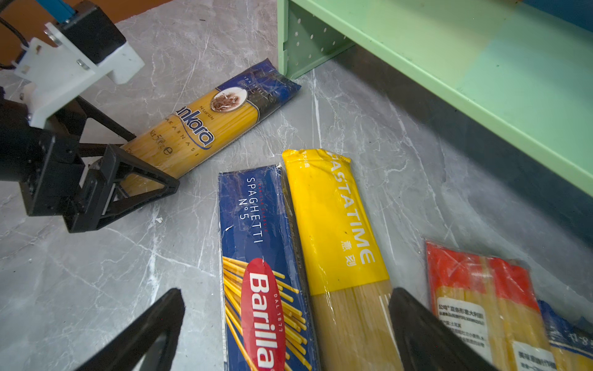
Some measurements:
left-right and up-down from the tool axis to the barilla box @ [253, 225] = Left by 0.032 meters / down by 0.040 meters
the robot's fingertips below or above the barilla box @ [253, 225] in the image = Below
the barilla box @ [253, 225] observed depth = 0.201 meters
